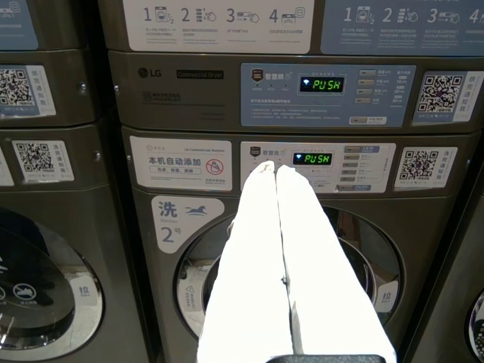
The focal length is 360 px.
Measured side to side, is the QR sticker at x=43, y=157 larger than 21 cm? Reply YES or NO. NO
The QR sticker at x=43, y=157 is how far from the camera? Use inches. 26.7 in
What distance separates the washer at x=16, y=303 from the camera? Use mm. 917 mm
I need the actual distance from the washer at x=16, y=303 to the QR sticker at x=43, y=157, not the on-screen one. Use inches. 18.3 in
